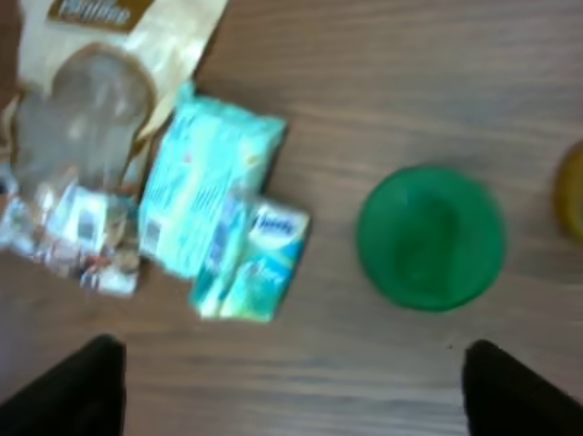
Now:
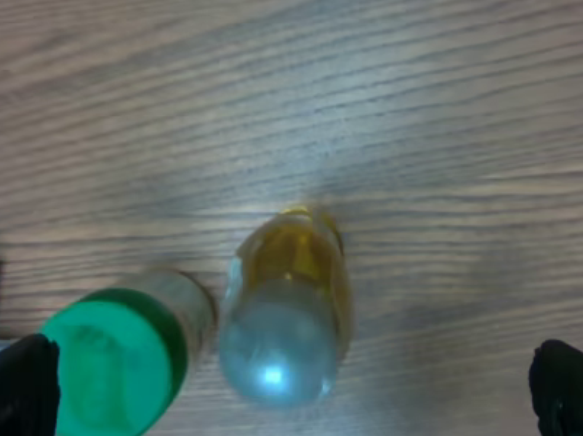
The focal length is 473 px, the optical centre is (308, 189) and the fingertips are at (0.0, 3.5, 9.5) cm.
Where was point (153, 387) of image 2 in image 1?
[483, 262]
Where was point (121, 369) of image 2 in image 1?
[452, 241]
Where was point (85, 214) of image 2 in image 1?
[375, 100]
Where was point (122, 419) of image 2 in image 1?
[444, 285]
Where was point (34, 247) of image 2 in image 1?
[319, 122]
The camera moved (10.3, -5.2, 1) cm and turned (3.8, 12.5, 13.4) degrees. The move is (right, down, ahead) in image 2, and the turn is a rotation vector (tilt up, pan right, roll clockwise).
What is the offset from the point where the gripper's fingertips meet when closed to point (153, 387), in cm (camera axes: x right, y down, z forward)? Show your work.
Same point in image 1: (483, 262)
Lens distortion: small
With the camera's turn undone = (483, 262) rotated by (-3.8, -12.5, -13.4) degrees = (390, 260)
Shift in x = 390 − 153 = 237 px
Pixels from centre = 390 − 308 = 82 px
Depth = (focal length × move right − pixels from centre × move ahead) ÷ shift = (473 × 10.3 − 82 × 1) ÷ 237 = (4871.9 − 82) ÷ 237 = 4789.9 ÷ 237 = 20.2 cm
Right of the camera = (x − centre x) × depth ÷ focal length = (153 − 308) × 20.2 ÷ 473 = -6.6 cm
Down from the camera = (y − centre y) × depth ÷ focal length = (387 − 189) × 20.2 ÷ 473 = 8.5 cm
Offset = (right, down, depth) − fingertips = (-6.6, 8.5, 20.2) − (0.0, 3.5, 9.5) = (-6.6, 5.0, 10.7) cm
Between the fingers? no
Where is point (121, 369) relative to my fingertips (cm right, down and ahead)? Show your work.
Same point in image 1: (452, 241)
Lens distortion: small
With the camera's turn undone = (452, 241) rotated by (-3.8, -12.5, -13.4) degrees = (357, 248)
Shift in x = 357 − 121 = 236 px
Pixels from centre = 357 − 308 = 49 px
Depth = (focal length × move right − pixels from centre × move ahead) ÷ shift = (473 × 10.3 − 49 × 1) ÷ 236 = (4871.9 − 49) ÷ 236 = 4822.9 ÷ 236 = 20.4 cm
Right of the camera = (x − centre x) × depth ÷ focal length = (121 − 308) × 20.4 ÷ 473 = -8.1 cm
Down from the camera = (y − centre y) × depth ÷ focal length = (369 − 189) × 20.4 ÷ 473 = 7.8 cm
Offset = (right, down, depth) − fingertips = (-8.1, 7.8, 20.4) − (0.0, 3.5, 9.5) = (-8.1, 4.3, 10.9) cm
Between the fingers? no
